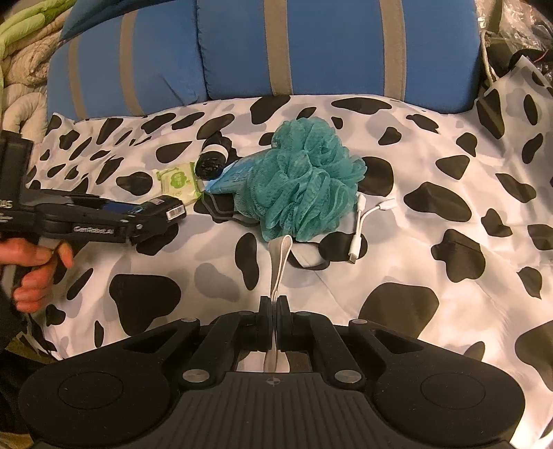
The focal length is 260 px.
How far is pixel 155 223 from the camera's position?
237mm

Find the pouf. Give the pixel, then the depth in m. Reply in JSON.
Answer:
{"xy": [308, 183], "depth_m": 0.206}

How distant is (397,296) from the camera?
205 mm

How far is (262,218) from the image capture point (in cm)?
24.1

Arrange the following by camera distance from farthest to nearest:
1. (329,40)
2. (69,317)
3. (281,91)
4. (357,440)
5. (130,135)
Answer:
(130,135) > (281,91) > (329,40) > (69,317) > (357,440)

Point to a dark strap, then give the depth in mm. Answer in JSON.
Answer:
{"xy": [221, 211], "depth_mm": 316}

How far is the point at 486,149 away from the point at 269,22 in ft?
1.474

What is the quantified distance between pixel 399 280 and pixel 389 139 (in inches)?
8.63

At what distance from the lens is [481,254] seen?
196 mm

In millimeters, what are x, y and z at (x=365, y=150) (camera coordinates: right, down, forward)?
(128, -124, 329)

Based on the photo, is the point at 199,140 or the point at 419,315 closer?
the point at 419,315

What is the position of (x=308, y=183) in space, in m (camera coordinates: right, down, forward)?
(0.029, -0.046, 0.206)

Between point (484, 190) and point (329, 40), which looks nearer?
point (484, 190)

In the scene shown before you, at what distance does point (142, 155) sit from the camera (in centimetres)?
41.6

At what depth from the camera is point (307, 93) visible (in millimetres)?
446

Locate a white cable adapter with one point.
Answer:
(355, 245)

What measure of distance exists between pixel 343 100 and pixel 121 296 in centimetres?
46.8

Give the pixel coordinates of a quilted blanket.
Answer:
(21, 69)

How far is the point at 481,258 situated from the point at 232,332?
0.814 ft

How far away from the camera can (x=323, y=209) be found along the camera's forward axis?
22.2cm

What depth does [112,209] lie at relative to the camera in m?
0.248
